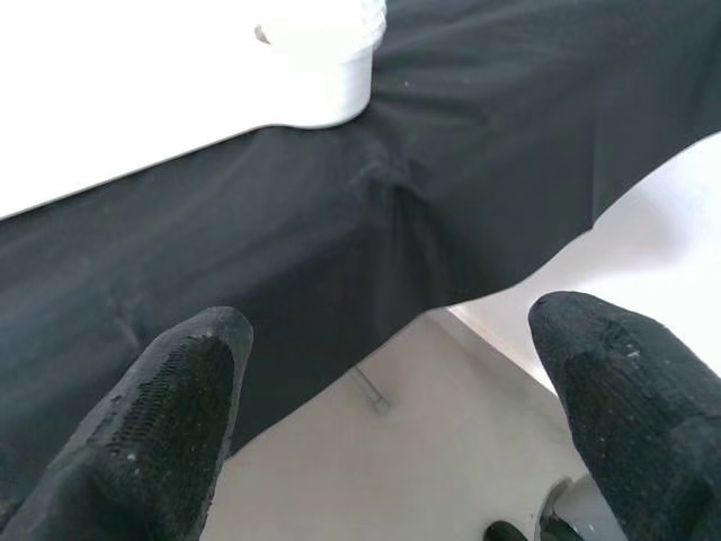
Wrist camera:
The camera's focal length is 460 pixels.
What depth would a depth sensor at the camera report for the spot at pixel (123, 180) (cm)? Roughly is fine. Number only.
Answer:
21
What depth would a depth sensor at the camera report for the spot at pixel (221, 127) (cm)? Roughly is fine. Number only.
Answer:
23
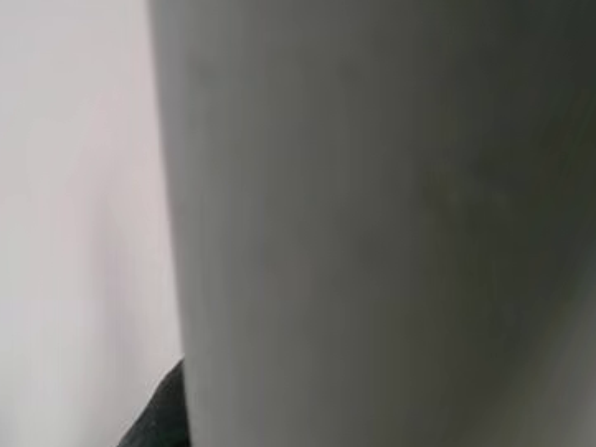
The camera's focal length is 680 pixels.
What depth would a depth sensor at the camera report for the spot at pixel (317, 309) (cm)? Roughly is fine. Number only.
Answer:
7
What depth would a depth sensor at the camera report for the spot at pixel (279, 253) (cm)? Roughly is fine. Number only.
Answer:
8
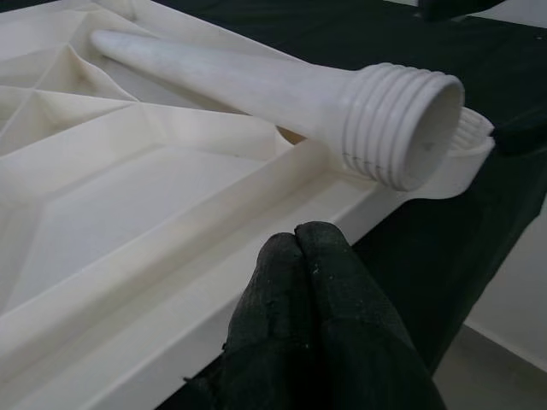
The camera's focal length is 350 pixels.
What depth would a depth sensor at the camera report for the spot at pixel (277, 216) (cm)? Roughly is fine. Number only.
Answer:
17
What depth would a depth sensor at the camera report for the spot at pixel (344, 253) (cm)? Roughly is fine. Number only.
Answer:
8
